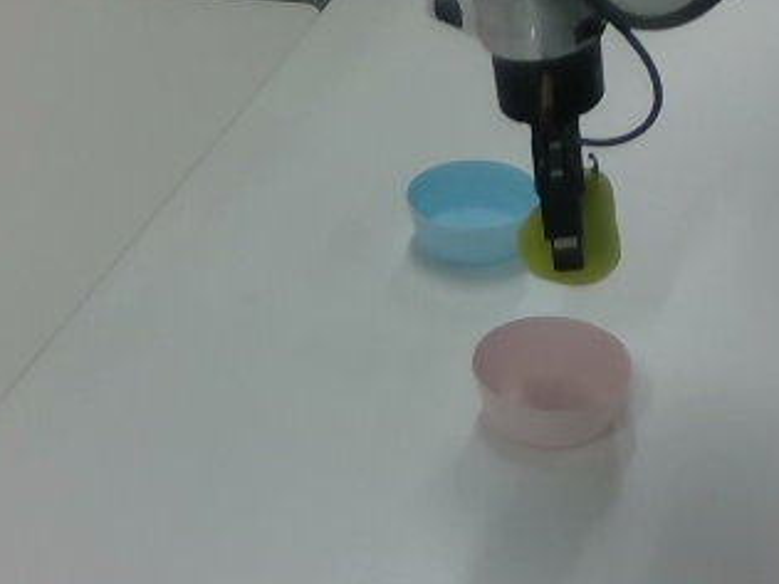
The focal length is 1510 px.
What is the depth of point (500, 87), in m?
1.04
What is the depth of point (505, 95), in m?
1.04
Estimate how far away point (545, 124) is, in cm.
103.6
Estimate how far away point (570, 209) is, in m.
1.04
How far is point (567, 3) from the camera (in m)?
0.97
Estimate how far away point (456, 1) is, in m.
1.03
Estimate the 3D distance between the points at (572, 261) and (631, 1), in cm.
26.9
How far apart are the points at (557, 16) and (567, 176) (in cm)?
11.0
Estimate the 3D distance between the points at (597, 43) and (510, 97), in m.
0.07
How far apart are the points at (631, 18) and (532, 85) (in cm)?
14.4
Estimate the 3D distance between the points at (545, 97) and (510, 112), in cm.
3.2
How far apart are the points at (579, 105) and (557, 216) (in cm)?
8.5
